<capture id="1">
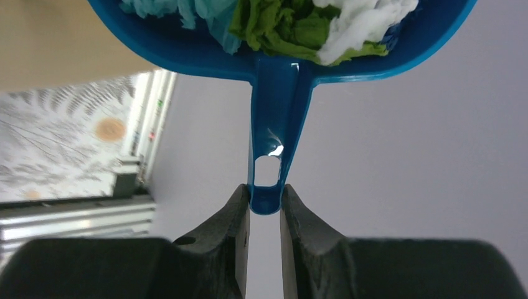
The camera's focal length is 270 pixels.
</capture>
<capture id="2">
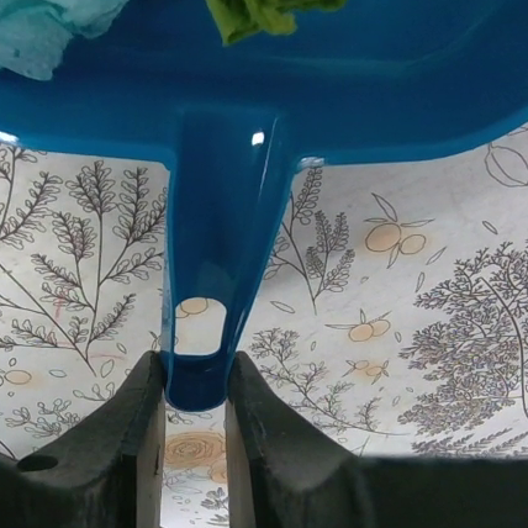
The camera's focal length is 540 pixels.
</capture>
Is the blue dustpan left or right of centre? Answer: right
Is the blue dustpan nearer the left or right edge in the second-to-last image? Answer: left
